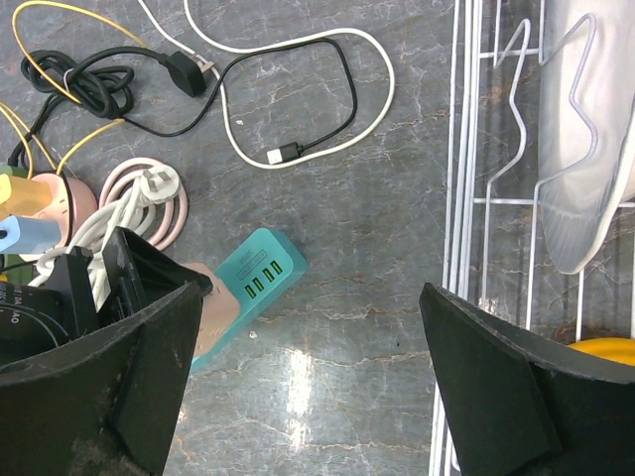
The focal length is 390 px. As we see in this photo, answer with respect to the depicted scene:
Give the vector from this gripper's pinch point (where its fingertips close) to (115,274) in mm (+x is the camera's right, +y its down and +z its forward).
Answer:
(-110, -1, 66)

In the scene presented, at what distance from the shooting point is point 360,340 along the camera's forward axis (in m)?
0.32

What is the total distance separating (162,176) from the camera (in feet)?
1.12

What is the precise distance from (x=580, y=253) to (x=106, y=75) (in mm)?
451

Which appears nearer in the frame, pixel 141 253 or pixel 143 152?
pixel 141 253

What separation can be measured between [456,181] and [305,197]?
129 millimetres

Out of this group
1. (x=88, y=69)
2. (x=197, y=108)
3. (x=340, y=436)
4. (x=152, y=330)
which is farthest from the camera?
(x=88, y=69)

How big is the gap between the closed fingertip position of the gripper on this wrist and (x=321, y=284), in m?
0.19

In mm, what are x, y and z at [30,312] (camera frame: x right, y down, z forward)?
(-127, 33, 171)

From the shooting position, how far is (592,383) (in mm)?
58

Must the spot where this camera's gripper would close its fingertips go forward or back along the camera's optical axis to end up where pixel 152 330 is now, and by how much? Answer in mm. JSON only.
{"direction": "back", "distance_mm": 44}

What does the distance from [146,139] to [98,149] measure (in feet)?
0.22

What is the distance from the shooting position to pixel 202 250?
38.0 cm

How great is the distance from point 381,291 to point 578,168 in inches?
6.45

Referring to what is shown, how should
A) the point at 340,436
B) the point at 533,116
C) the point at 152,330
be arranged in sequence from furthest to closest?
the point at 340,436
the point at 533,116
the point at 152,330

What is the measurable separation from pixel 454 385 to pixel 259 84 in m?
0.34

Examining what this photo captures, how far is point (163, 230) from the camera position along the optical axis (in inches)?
14.82

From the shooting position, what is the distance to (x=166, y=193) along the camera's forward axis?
0.35m

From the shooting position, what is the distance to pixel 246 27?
38.4cm

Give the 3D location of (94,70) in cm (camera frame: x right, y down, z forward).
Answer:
(-23.8, -18.1, 41.4)

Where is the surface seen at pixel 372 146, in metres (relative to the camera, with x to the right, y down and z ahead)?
(0.049, -0.079, 0.333)

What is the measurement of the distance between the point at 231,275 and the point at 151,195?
10.5 cm

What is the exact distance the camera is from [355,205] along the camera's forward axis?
1.096 ft

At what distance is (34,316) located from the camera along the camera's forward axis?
0.17 m

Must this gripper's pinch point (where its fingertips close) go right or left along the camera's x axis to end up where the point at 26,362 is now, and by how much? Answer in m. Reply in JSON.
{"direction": "left", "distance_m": 0.058}

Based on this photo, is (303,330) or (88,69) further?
(88,69)

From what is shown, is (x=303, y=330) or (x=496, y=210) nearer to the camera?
(x=496, y=210)
